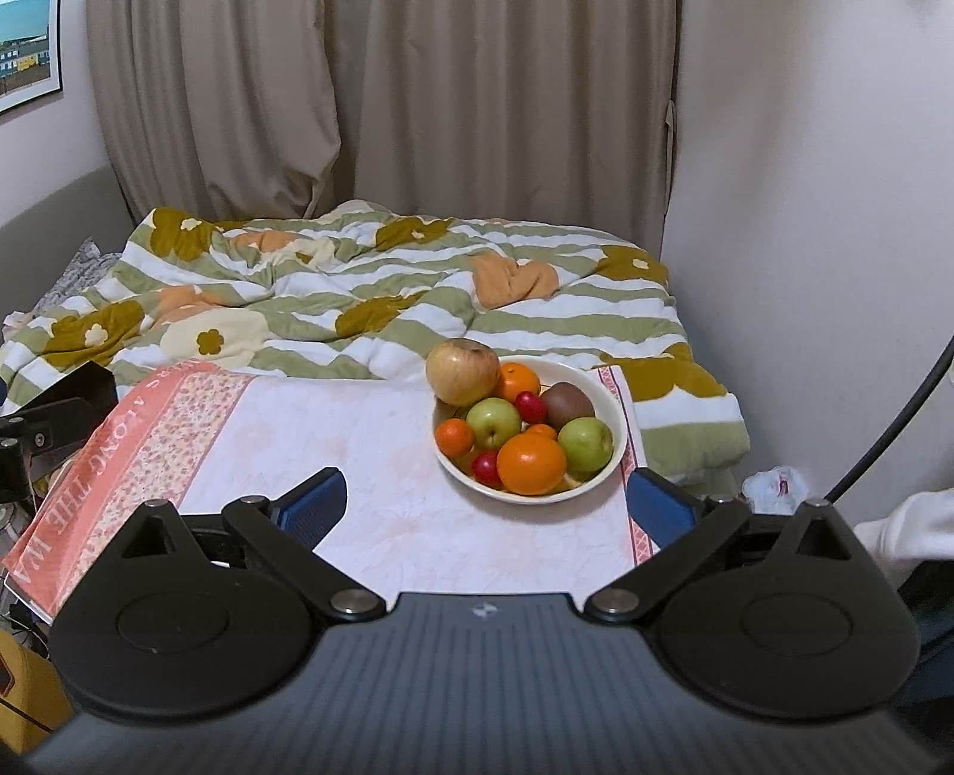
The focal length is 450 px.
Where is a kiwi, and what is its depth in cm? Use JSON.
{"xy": [564, 399], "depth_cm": 45.7}
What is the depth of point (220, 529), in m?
0.079
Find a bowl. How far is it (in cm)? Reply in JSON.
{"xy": [551, 372], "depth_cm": 51.7}
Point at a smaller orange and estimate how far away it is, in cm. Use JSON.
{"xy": [455, 437], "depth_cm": 40.3}
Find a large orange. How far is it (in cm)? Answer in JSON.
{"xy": [531, 461], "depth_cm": 36.8}
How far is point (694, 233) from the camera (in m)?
1.165
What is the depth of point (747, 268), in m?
0.898
